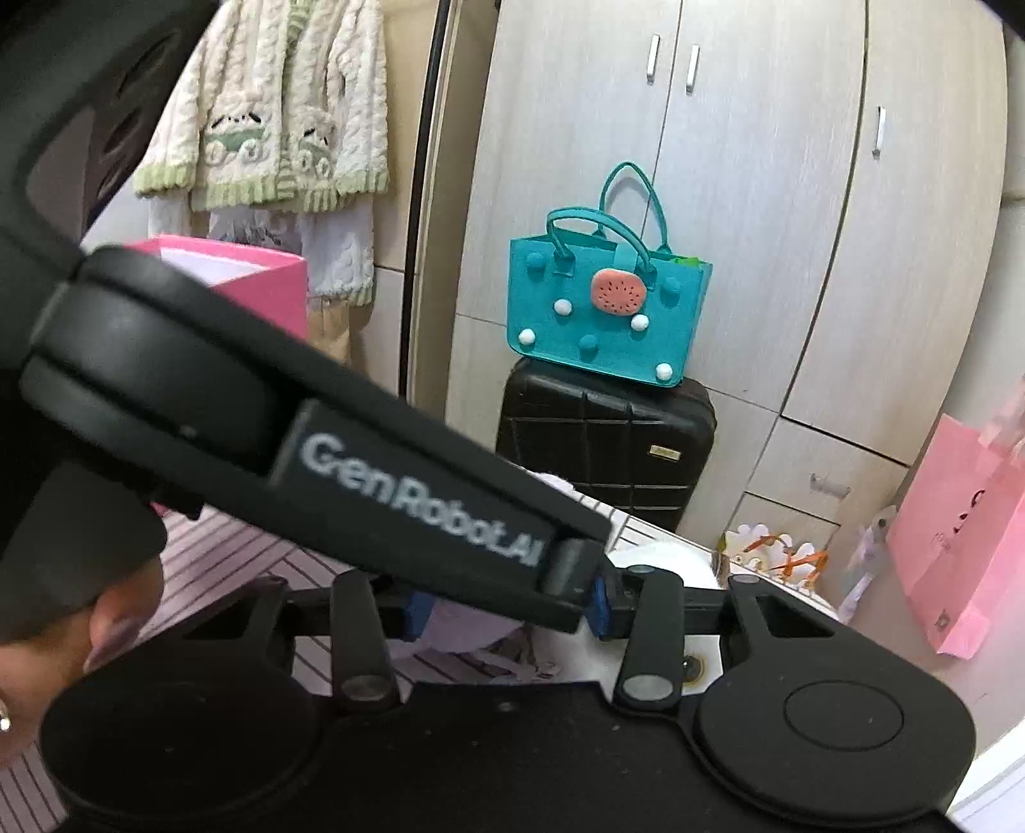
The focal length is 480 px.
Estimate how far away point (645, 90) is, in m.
0.650
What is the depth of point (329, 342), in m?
1.087
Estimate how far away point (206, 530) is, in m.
0.209
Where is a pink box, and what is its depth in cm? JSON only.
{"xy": [264, 282], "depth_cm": 22.5}
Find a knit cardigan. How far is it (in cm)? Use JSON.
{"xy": [275, 114], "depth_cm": 69.2}
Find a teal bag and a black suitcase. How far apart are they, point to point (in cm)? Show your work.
Teal bag: at (599, 305), depth ≈ 67.6 cm
Black suitcase: at (635, 446), depth ≈ 73.1 cm
Gap across the image ≈ 21.9 cm
Depth gap = 73.1 - 67.6 = 5.5 cm
Total distance = √(gap across the image² + depth gap²) = √(21.9² + 5.5²) = 22.6 cm
